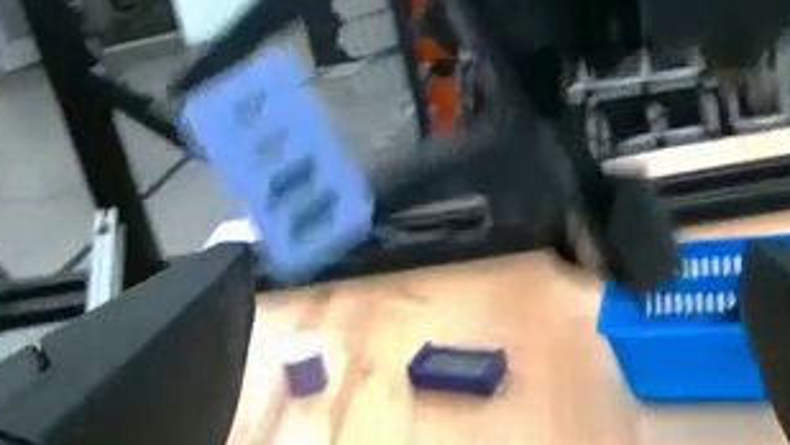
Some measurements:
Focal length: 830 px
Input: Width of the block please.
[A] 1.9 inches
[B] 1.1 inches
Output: B
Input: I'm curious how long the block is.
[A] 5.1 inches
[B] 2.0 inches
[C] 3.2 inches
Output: B
